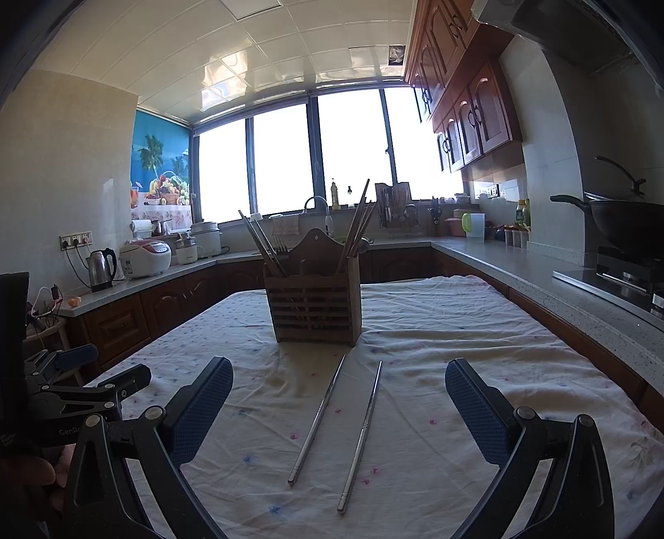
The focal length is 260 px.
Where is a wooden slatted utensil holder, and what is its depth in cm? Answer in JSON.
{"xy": [314, 304], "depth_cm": 39.2}
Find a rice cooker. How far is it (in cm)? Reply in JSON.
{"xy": [141, 257], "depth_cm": 109.5}
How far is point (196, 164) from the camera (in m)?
2.19
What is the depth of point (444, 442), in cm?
17.9
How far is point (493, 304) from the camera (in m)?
0.47
